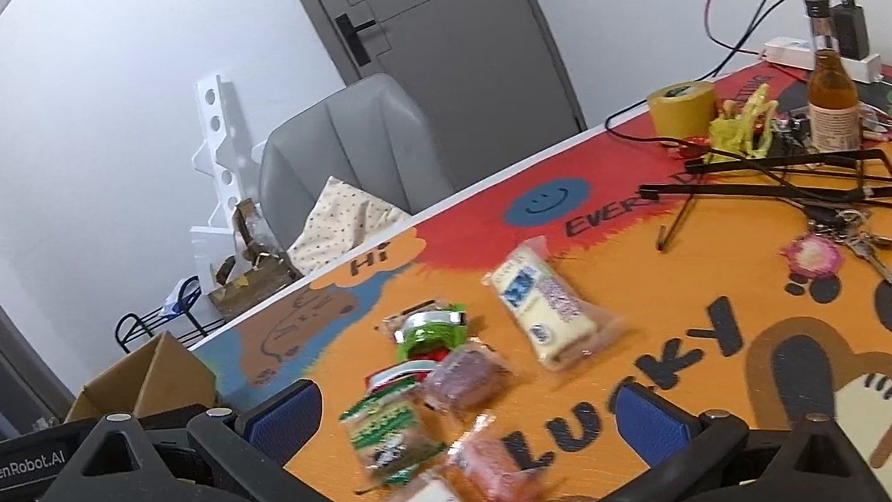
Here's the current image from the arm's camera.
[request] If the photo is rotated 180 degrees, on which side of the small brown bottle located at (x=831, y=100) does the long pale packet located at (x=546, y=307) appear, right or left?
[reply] right
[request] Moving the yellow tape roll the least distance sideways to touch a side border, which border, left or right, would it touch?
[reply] right
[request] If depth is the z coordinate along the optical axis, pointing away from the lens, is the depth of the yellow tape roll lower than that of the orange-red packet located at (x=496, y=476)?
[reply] no
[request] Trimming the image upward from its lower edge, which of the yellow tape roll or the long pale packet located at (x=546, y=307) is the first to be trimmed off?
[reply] the long pale packet
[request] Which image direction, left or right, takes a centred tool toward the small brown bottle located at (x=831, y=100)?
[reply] right
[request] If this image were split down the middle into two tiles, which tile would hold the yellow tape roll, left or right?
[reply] right
